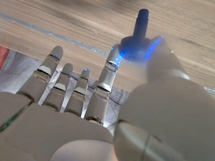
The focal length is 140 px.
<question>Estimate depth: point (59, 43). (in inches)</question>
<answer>12.3 inches</answer>
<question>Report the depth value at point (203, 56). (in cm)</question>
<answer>24.4 centimetres</answer>
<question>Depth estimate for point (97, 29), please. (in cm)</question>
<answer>23.1 centimetres</answer>
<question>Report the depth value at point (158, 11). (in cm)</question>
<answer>17.6 centimetres</answer>
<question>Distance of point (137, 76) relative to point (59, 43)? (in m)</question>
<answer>0.219 metres</answer>
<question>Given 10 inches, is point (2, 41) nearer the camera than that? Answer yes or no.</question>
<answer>no</answer>
